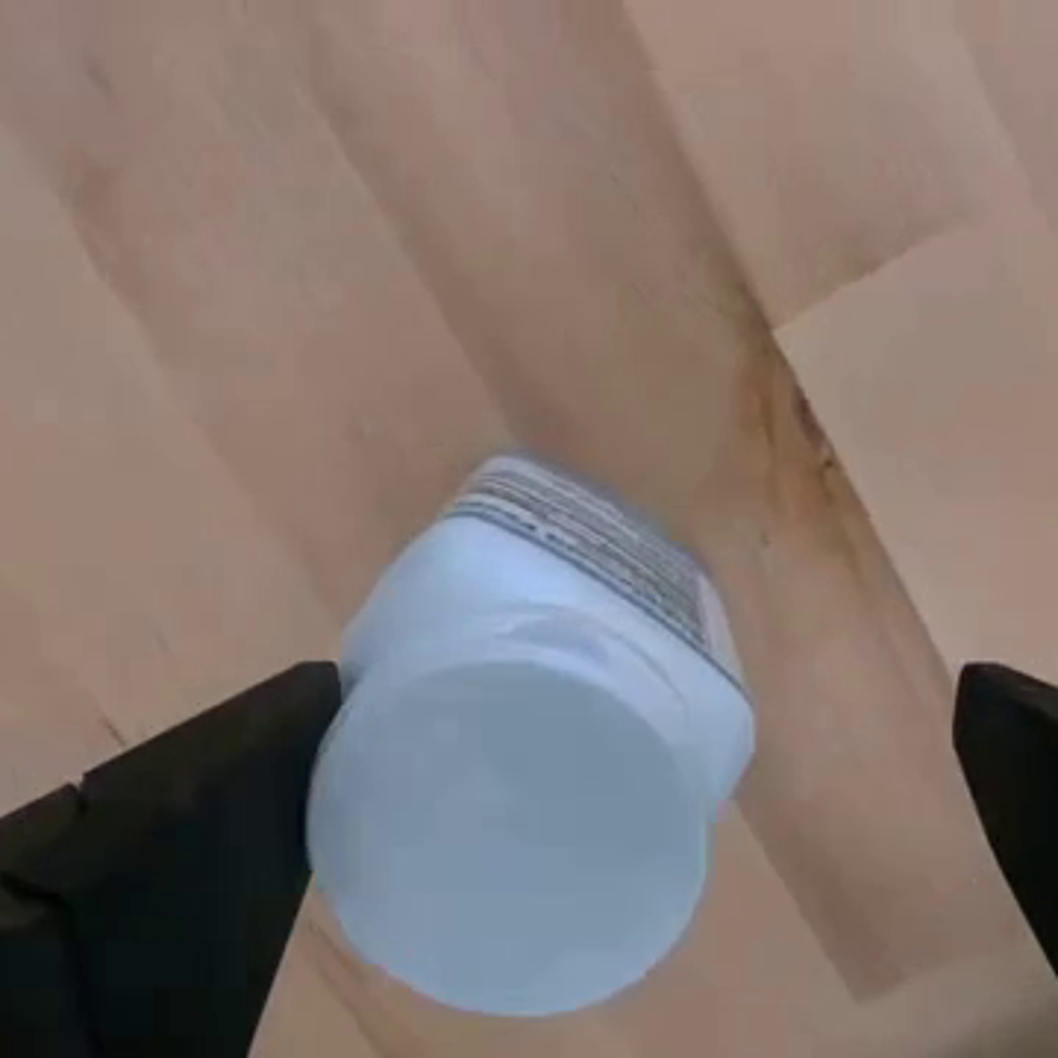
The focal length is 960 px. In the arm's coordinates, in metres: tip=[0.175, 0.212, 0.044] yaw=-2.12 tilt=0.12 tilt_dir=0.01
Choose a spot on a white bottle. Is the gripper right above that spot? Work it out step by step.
White bottle: pixel (539, 739)
Where the gripper would land: (658, 694)
Error right in the image ≈ -0.011 m
Error up in the image ≈ 0.007 m, after correcting for the viewing angle (in raw pixels, the point is below the landing spot)
Image right, in the arm's axes = (cos(yaw), sin(yaw)) = (cos(-2.12), sin(-2.12)) = (-0.522, -0.853)
Image up, in the arm's axes = (-sin(yaw), cos(yaw)) = (0.853, -0.522)
Move = error right × image right + error up × image up = -0.011 × (-0.522, -0.853) + 0.007 × (0.853, -0.522) = (0.012, 0.006) m
New position = tip + move = (0.175, 0.212) + (0.012, 0.006) = (0.187, 0.218) m
Length of the move = √(0.012² + 0.006²) = 0.013 m
Lined up (within 0.02 m)? 0.013 < 0.02, so yes
